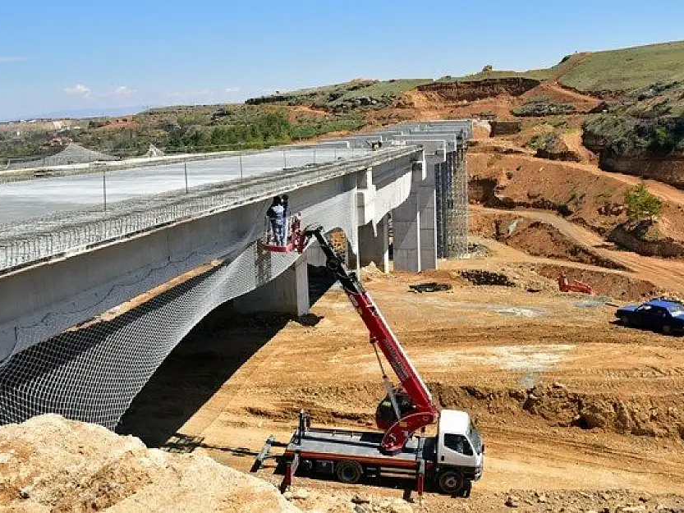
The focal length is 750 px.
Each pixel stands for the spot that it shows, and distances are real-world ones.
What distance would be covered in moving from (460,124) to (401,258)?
2484 cm

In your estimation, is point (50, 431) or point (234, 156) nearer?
point (50, 431)

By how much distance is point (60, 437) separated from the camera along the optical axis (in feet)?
24.8

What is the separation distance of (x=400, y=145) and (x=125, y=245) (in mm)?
28830

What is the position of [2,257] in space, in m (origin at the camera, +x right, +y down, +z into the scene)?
(-4.42, 0.01, 9.76)

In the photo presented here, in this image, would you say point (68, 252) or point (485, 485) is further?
point (485, 485)

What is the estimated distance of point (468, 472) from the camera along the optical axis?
14669 millimetres

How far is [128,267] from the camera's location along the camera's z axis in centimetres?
1292

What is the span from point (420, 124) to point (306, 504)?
60.1 m

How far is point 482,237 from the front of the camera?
53.0 metres

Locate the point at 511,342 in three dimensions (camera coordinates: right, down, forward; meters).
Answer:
(5.26, 2.68, 23.34)

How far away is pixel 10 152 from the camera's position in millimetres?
45432

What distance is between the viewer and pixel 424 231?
41.8 m

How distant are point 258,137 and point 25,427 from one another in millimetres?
53270

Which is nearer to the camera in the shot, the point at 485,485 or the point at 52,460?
the point at 52,460

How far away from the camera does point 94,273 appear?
1197 centimetres

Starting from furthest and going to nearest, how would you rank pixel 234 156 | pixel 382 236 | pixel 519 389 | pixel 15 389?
1. pixel 382 236
2. pixel 234 156
3. pixel 519 389
4. pixel 15 389

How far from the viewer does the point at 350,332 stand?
82.7 feet

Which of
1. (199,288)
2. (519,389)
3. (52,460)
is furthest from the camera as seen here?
(519,389)

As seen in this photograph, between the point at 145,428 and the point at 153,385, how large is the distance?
315cm

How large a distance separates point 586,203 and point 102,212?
44.7 meters

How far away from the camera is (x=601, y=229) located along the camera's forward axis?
48615 mm

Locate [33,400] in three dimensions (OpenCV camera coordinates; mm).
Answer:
(-4104, 1910, 9949)
